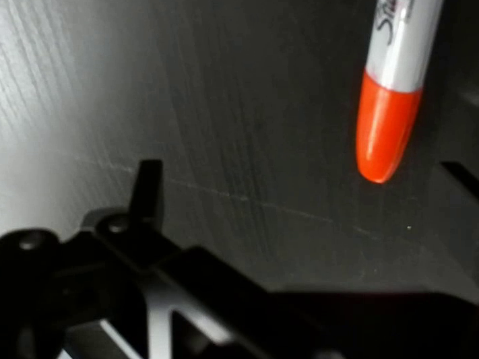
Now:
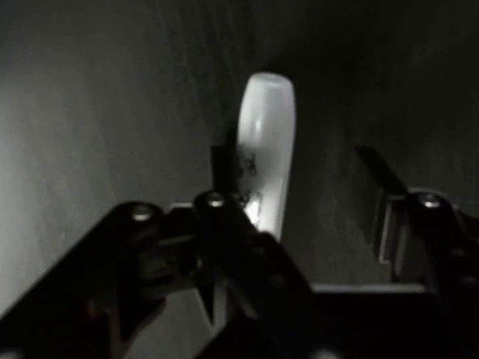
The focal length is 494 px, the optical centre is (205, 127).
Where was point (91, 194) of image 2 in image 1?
out of view
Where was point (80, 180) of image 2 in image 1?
out of view
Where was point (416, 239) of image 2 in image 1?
on the gripper
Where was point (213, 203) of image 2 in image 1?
on the gripper
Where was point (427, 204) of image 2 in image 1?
on the gripper
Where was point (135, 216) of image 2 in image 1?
on the gripper
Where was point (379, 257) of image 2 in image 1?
on the gripper
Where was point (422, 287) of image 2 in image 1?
on the gripper
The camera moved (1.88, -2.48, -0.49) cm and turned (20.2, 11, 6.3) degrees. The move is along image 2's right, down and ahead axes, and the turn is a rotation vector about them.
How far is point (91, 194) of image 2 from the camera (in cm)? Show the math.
In image 1: out of view, so can't triangulate
Depth: about 18.1 cm
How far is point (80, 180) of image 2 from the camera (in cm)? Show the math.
In image 1: out of view, so can't triangulate
Depth: about 17.9 cm
